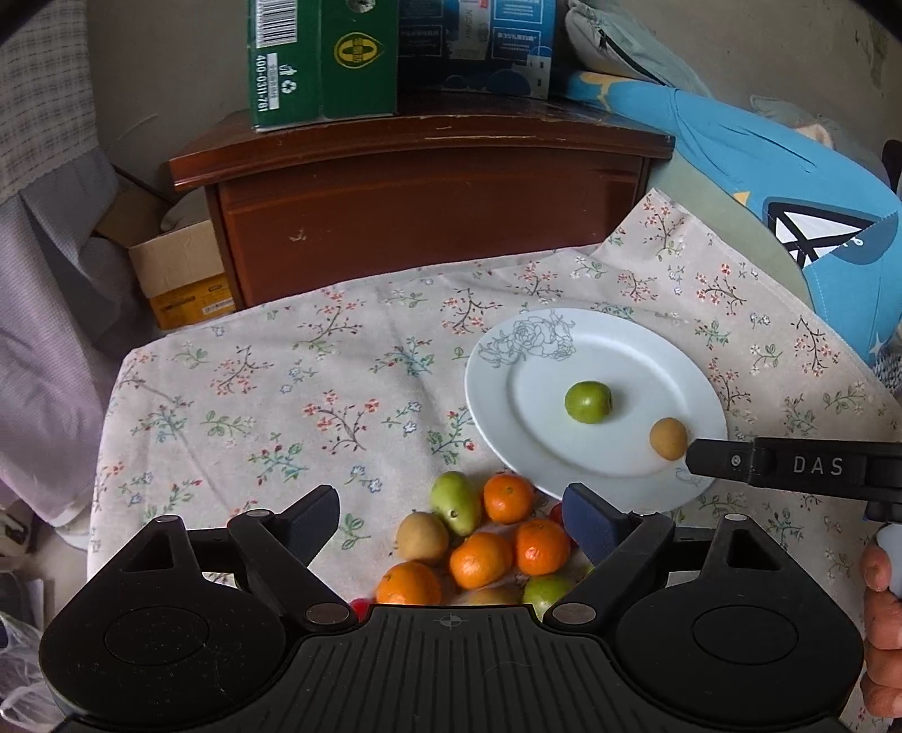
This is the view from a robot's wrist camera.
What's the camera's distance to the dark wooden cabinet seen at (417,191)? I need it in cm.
33.6 cm
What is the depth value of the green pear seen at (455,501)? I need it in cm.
21.7 cm
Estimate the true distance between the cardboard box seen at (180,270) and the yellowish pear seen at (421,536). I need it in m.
0.421 m
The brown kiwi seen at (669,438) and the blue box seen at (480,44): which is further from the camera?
The blue box
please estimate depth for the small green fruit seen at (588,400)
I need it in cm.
27.2 cm
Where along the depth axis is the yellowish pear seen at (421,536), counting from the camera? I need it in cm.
20.2 cm
